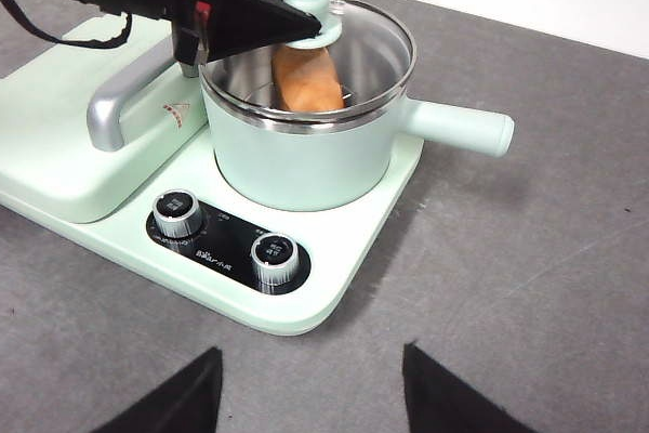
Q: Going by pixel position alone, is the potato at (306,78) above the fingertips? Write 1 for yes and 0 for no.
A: 1
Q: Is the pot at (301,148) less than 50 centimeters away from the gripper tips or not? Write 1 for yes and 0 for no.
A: 1
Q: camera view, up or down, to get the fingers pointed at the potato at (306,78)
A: Up
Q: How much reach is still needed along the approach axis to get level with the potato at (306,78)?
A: 27.2 centimeters
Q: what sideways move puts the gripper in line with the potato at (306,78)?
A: Left: 0.4 centimeters
